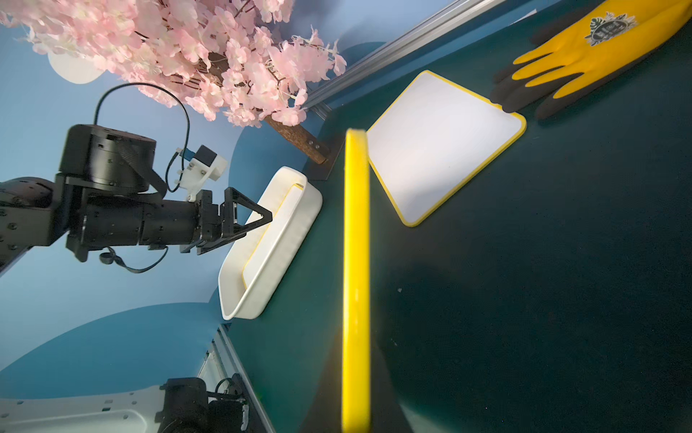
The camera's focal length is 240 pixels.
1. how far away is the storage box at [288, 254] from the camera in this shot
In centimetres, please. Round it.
About 56 centimetres
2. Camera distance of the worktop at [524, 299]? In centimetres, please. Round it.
About 24 centimetres
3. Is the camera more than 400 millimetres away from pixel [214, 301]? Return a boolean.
True
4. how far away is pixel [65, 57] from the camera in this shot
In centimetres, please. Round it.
About 51 centimetres
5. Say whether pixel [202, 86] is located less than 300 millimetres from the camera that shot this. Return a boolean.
False
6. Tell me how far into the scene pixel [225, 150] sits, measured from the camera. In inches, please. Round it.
About 28 inches
